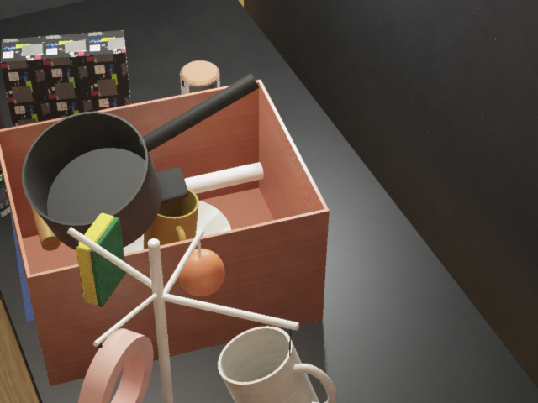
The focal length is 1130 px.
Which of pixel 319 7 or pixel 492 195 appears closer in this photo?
pixel 492 195

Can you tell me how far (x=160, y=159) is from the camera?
1.736m

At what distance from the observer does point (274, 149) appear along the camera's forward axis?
1690 millimetres

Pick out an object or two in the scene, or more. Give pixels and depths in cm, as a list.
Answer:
- mug [262, 360]: 127.9 cm
- sponge [98, 266]: 123.5 cm

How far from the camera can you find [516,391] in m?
1.550

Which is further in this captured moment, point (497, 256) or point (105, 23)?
point (105, 23)

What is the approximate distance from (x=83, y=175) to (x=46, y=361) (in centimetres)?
26.3

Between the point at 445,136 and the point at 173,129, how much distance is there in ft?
1.605

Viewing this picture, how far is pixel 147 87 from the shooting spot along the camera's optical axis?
6.700 feet

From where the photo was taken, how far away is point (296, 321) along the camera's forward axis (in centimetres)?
162.6

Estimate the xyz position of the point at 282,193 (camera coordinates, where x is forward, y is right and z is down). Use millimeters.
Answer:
(1696, 21, -12)

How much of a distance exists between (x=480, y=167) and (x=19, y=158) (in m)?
0.682

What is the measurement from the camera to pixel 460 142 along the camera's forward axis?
171.8cm

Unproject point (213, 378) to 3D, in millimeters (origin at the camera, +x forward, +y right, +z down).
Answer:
(1564, -78, 246)

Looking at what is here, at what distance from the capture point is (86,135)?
1.556 metres

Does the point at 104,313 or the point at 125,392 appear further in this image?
the point at 104,313

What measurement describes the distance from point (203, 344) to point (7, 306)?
0.988 feet

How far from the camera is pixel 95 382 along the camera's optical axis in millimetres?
1092
